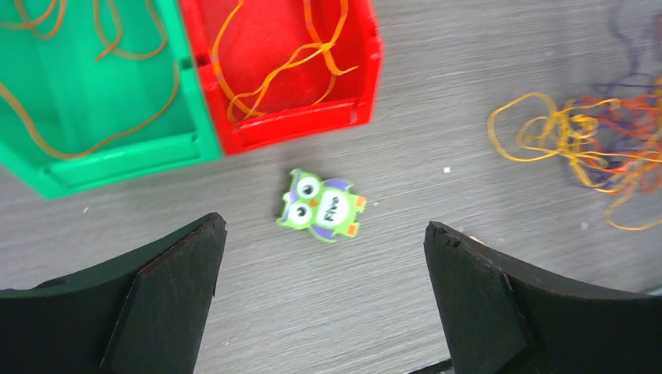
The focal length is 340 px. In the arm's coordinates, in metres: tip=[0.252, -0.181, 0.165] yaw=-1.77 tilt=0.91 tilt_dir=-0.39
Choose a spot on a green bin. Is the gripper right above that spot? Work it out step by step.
Green bin: at (86, 86)
Spot straight below the gripper: (286, 212)
Gap right in the image ≈ -0.151 m
Gap up in the image ≈ 0.097 m
Image right, in the arm's axes = (cos(yaw), sin(yaw)) = (cos(-1.77), sin(-1.77)) = (-0.198, -0.980)
Image up, in the arm's axes = (-sin(yaw), cos(yaw)) = (0.980, -0.198)
Move = gap right · image right + gap up · image up = -0.151 · (-0.198, -0.980) + 0.097 · (0.980, -0.198) = (0.125, 0.129) m
New position = tip + move = (0.252, -0.181) + (0.125, 0.129) = (0.377, -0.052) m
Length of the move = √(0.125² + 0.129²) = 0.180 m
Lined up (within 0.02 m)? 0.180 ≥ 0.02, so no
